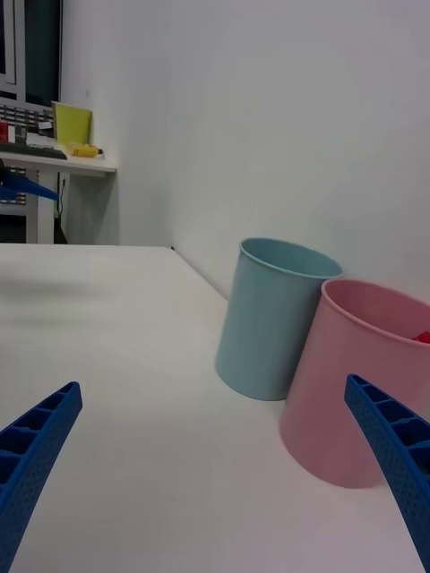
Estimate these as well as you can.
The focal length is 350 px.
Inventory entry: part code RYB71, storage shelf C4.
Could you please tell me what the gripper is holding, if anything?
Nothing
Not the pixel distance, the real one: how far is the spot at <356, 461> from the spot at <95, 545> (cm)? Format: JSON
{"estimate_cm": 30.1}
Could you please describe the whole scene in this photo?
A white tabletop stands against a plain white wall, with a light blue bin and a pink bin on the right side. Two blue gripper fingers reach in from the lower left and right edges. In the background on the left, another white desk holds a yellow-green container and some other items.
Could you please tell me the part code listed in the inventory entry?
RYB71
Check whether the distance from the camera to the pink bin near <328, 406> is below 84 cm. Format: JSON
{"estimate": true}
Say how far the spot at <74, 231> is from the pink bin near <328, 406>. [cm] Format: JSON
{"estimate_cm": 260.2}
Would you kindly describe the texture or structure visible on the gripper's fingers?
They have a ladder-like structure, with a row of ribs separated by openings.
